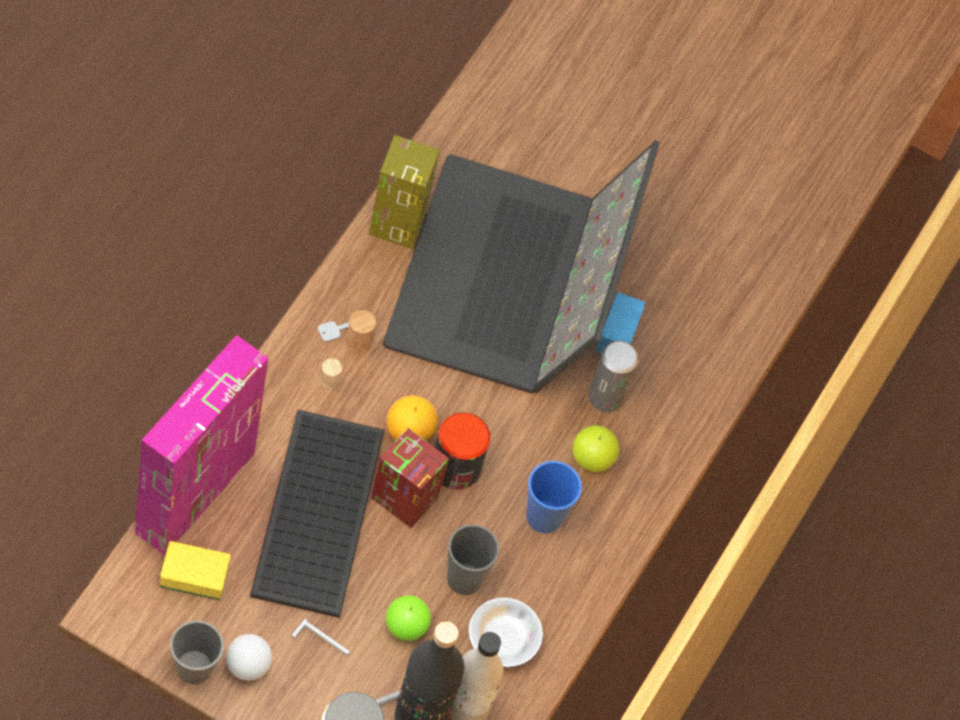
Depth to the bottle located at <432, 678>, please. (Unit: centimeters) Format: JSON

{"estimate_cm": 433}

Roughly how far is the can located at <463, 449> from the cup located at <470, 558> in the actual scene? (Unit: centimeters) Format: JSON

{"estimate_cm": 16}

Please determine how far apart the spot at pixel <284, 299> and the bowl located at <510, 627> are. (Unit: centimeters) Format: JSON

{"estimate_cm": 123}

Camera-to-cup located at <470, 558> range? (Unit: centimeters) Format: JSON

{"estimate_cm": 462}

